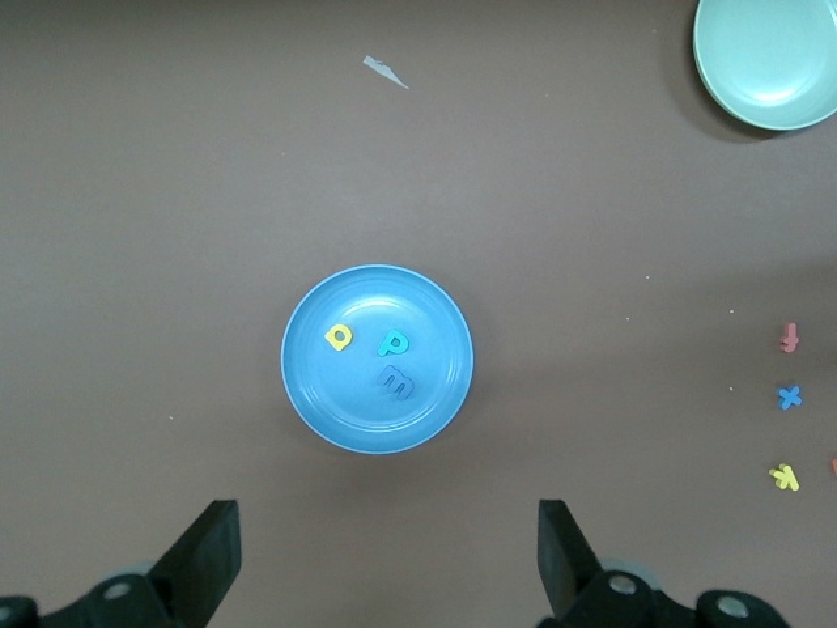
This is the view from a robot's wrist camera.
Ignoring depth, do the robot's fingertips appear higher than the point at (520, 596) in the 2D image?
Yes.
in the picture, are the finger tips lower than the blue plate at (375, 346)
Yes.
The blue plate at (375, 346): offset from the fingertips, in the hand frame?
You'd move 1.6 in left, 0.0 in up and 14.9 in forward.
